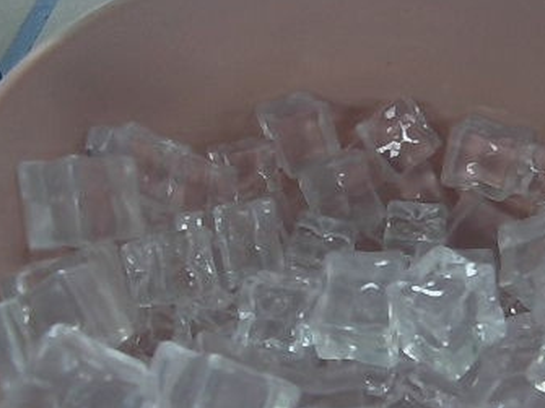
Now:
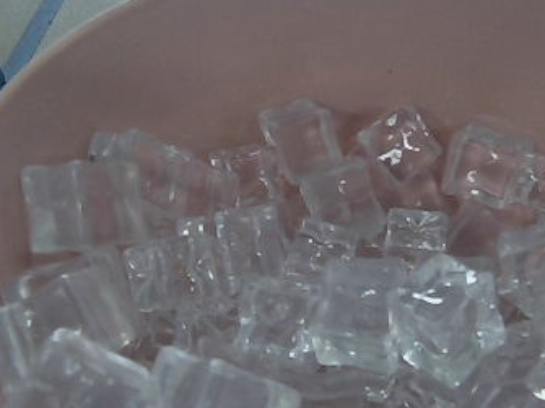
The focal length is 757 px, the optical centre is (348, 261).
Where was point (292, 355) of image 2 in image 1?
[291, 349]
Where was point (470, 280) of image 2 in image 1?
[471, 272]
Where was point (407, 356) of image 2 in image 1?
[407, 350]
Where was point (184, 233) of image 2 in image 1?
[182, 227]
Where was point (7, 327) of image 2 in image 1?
[4, 323]
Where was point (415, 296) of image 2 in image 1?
[415, 289]
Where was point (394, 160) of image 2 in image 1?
[393, 152]
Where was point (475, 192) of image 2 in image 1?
[475, 184]
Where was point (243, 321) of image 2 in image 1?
[242, 315]
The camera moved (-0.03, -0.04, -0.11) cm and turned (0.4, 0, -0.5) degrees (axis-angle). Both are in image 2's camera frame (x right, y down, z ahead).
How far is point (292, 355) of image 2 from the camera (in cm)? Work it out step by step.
In image 1: (291, 349)
Lens distortion: small
Corrected for the turn = (291, 349) rotated by (-0.4, 0, 0.5) degrees = (290, 354)
Disparity in x = 290 - 292 = -2 px, too small to triangulate
Depth: about 19.3 cm
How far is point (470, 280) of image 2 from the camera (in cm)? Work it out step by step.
In image 1: (471, 272)
Lens distortion: small
Corrected for the turn = (471, 272) rotated by (-0.4, 0, 0.5) degrees = (471, 278)
Disparity in y = 278 - 280 = -2 px, too small to triangulate
Depth: about 19.8 cm
